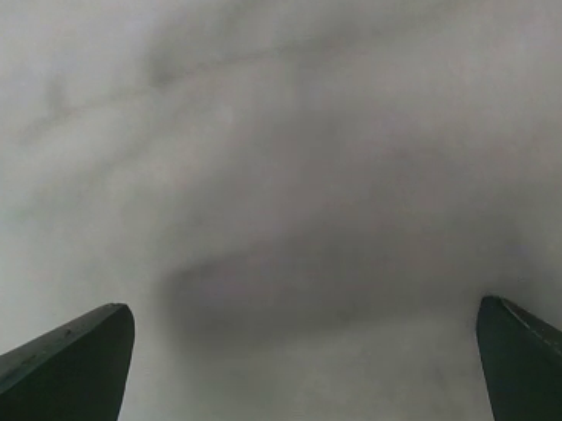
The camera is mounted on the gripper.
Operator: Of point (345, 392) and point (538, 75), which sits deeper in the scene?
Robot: point (345, 392)
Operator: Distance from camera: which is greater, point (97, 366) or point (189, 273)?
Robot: point (189, 273)
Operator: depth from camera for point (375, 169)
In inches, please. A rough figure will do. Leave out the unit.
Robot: 6
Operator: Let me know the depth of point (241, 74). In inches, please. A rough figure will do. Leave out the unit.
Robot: 6
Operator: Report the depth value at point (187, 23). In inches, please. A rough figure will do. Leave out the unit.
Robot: 6
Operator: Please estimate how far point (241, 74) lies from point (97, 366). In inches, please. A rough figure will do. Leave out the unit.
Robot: 3
